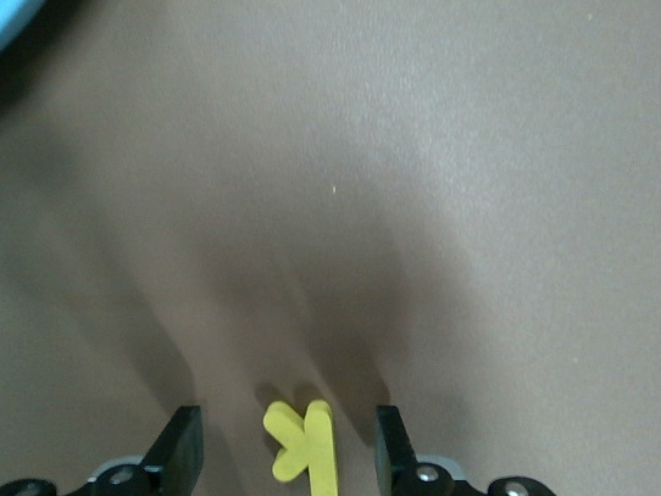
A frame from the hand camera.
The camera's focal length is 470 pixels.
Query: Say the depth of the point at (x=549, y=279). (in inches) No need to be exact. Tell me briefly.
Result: It's about 6 inches away.
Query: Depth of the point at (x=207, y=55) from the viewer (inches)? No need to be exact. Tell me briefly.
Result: Roughly 6 inches from the viewpoint.
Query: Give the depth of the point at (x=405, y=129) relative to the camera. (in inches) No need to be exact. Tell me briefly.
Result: 6 inches, roughly.
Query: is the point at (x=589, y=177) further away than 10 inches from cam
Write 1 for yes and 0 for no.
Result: 0
